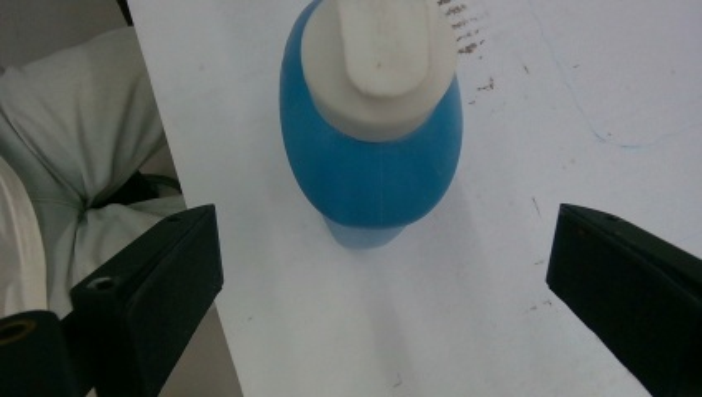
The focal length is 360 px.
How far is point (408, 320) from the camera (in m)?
0.25
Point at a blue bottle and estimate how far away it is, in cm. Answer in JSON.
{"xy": [373, 182], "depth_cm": 9.0}
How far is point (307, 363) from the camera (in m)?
0.24
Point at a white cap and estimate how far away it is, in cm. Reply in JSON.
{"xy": [378, 43], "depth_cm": 6.4}
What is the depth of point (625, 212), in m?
0.26
